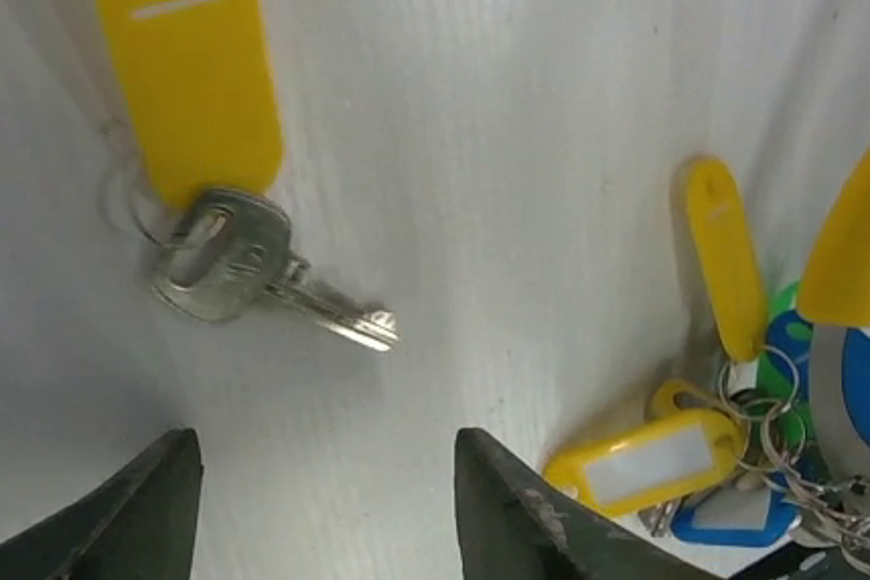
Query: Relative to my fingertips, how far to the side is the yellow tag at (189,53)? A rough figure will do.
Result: It comes to 19 mm left.
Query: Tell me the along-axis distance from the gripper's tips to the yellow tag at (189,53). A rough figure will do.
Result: Roughly 30 mm ahead of the tips.
